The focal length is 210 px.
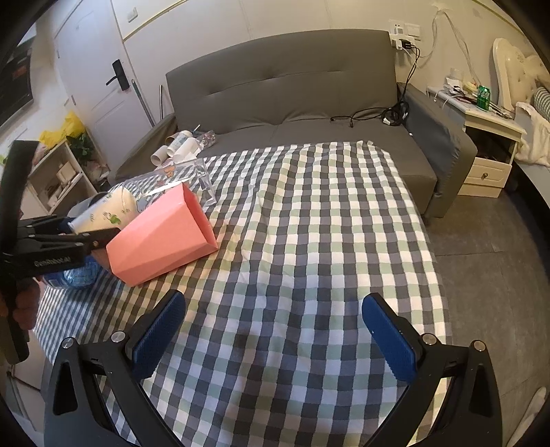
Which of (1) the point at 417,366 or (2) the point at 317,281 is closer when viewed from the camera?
(1) the point at 417,366

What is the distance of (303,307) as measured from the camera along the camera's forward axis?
0.14 metres

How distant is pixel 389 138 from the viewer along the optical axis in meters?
0.65

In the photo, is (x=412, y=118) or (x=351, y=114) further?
(x=351, y=114)

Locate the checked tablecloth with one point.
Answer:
(309,241)

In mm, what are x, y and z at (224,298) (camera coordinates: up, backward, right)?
(-52, -155, -39)

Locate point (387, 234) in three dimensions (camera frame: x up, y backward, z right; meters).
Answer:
(-0.003, -0.160, 0.094)

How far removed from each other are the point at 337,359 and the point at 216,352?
81 mm

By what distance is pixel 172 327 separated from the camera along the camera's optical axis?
0.273 ft

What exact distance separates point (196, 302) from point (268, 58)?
1.01 meters

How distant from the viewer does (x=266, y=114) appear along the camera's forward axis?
904mm

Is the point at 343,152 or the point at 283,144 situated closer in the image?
the point at 343,152

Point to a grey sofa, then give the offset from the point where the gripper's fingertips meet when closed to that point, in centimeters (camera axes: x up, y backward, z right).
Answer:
(292, 96), offset (64.7, -69.6, 8.0)

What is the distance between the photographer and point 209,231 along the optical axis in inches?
7.02

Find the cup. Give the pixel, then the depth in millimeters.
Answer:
[103, 213], 160 millimeters

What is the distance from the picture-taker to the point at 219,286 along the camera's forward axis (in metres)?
0.16

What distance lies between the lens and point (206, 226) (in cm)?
17.4

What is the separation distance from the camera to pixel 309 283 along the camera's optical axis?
149 millimetres

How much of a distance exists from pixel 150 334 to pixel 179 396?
8.8 centimetres

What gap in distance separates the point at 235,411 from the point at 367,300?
0.10 metres
